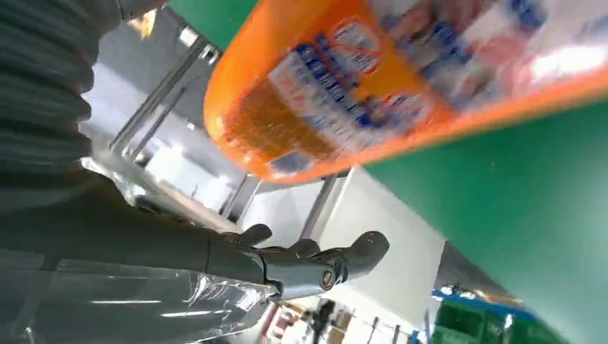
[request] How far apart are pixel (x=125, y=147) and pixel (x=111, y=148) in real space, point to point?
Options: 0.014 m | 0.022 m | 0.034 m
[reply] 0.034 m
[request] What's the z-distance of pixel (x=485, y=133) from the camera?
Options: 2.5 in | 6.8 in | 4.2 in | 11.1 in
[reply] 6.8 in
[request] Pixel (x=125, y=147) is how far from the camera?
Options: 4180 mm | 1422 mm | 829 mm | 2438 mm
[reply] 829 mm
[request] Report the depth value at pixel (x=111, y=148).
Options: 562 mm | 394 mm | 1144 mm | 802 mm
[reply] 802 mm
